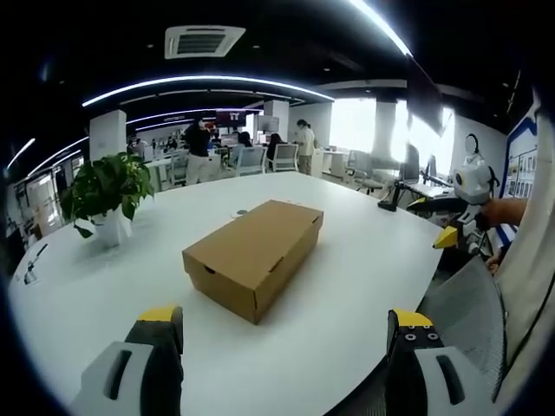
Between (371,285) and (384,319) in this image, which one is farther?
(371,285)

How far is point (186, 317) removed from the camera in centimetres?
25.5

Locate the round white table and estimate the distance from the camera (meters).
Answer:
[355, 276], 0.373 meters

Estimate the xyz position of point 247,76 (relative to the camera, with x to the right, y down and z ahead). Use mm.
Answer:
(-872, -3402, 3054)

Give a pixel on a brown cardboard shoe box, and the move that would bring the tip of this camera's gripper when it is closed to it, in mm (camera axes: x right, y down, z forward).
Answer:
[251,256], offset (-50, -2, 155)

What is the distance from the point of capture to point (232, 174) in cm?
269.0

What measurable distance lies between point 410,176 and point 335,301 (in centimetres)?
100.4

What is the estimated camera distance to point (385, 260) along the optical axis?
0.423 m

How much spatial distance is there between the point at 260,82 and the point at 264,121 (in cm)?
152.0

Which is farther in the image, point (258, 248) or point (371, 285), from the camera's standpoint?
point (371, 285)

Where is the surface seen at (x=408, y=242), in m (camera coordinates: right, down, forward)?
(0.411, 0.054, 0.509)

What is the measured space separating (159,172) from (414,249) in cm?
364.7

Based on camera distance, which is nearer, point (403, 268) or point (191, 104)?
point (403, 268)

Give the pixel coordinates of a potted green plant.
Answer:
(109, 195)

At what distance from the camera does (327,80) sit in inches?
136.86

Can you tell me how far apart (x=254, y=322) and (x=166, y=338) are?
222 mm

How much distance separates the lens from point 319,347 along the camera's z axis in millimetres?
227

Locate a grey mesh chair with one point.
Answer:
(464, 303)

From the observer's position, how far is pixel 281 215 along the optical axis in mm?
420

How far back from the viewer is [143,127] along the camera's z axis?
13.630ft

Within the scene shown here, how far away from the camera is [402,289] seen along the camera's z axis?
327 millimetres
